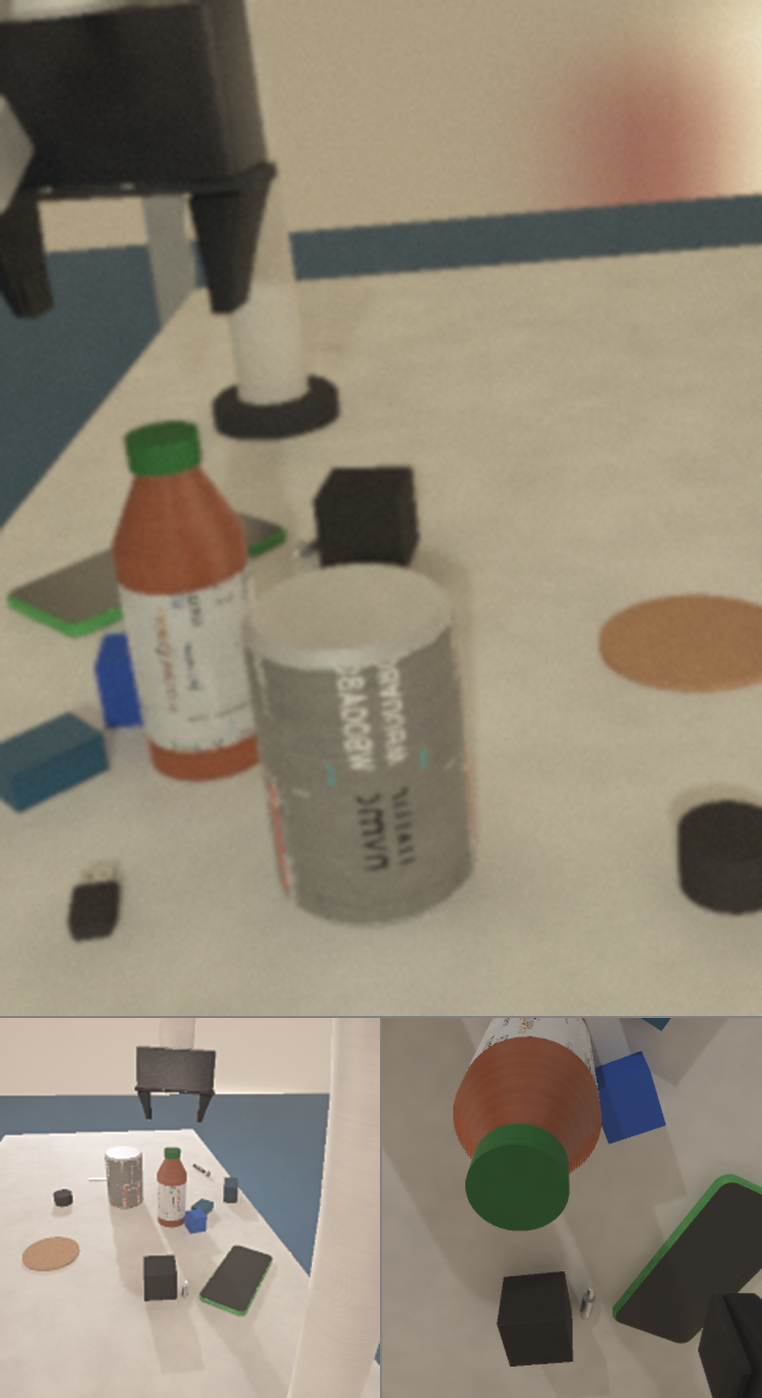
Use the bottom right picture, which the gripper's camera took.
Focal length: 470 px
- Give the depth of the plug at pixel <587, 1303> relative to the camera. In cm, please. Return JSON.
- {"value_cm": 36.0}
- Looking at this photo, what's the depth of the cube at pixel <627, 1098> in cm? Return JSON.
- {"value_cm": 24.0}
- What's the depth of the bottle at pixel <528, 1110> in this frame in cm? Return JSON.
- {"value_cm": 14.3}
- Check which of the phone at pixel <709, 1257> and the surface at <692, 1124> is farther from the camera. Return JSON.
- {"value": "phone at pixel <709, 1257>"}
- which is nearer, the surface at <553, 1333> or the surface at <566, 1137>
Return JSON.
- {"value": "surface at <566, 1137>"}
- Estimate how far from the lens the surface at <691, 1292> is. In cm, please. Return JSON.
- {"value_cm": 35.7}
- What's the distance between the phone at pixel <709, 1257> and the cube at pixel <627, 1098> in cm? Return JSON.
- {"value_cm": 14.9}
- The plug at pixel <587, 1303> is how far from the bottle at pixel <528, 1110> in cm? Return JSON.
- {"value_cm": 24.1}
